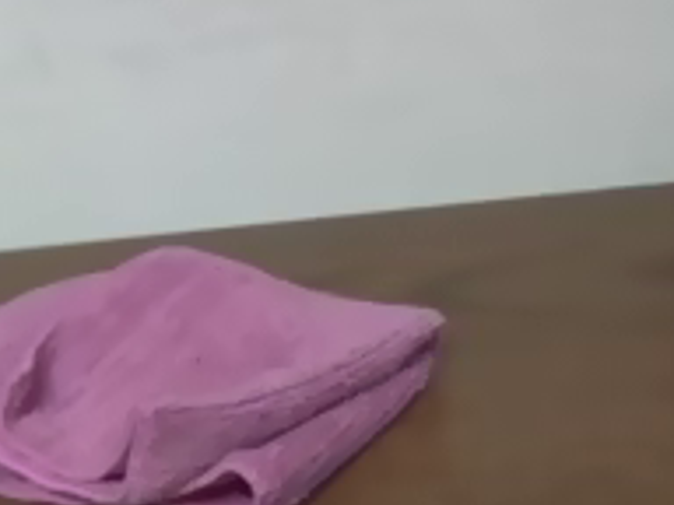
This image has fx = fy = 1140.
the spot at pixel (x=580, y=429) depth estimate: 0.428 m
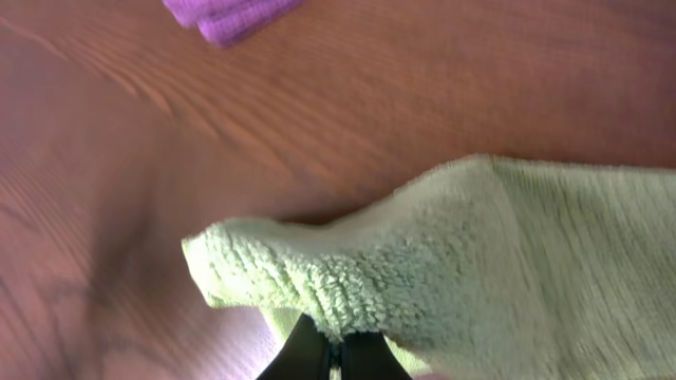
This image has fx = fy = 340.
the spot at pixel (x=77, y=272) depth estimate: 0.334 m
